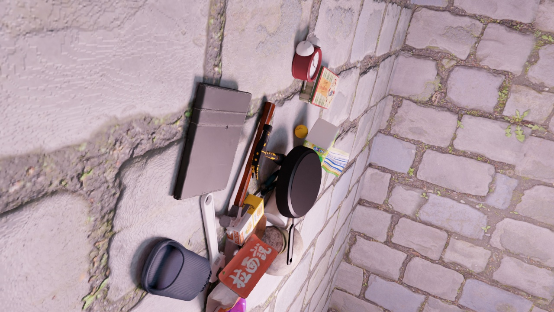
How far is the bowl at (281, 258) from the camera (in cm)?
130.7
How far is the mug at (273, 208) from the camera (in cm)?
115.9
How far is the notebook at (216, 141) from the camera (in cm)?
74.8
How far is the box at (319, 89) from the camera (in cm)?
121.2
